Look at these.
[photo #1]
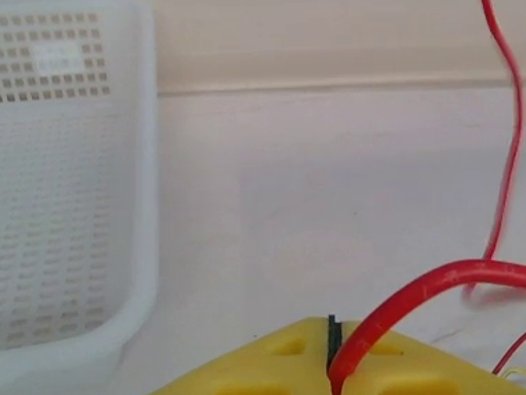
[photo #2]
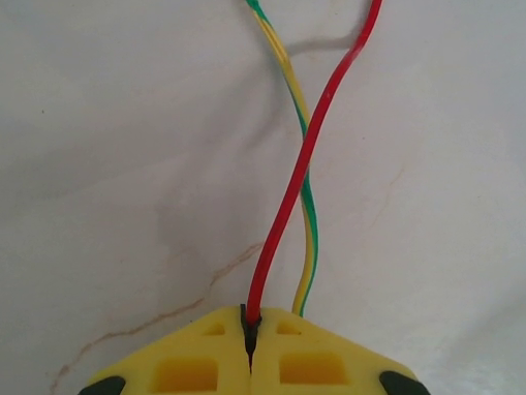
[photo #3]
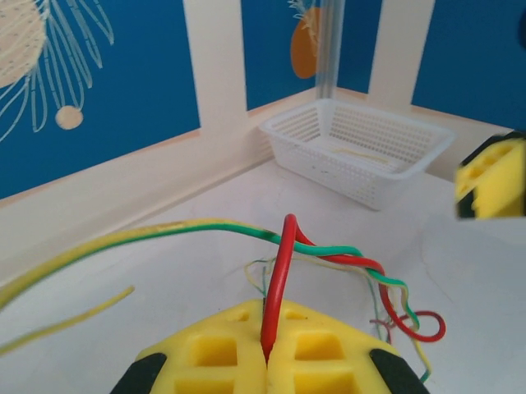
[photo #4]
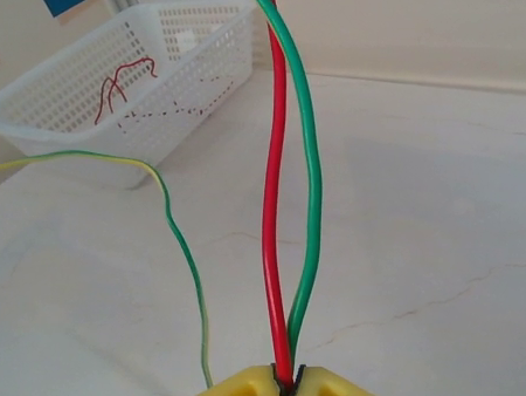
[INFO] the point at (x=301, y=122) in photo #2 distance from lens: 4.4 in.
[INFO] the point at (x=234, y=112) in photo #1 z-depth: 21.3 in.
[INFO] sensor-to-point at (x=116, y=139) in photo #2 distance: 4.1 in.
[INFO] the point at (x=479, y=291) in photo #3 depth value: 18.1 in.
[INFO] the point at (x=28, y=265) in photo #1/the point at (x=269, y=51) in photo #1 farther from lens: The point at (x=269, y=51) in photo #1.
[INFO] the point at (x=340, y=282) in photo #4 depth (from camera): 14.5 in.
